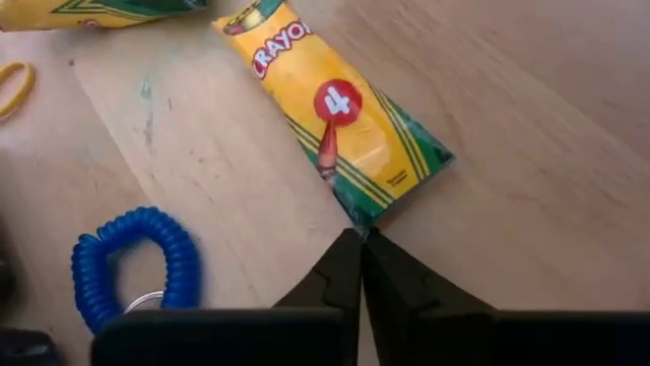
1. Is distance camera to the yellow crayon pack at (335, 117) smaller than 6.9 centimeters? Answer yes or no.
no
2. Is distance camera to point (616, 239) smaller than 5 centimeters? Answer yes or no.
no
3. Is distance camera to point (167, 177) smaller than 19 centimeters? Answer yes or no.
yes
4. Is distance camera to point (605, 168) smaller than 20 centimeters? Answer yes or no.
yes
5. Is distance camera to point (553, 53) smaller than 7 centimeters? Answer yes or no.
no
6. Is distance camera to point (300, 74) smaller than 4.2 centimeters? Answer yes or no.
no
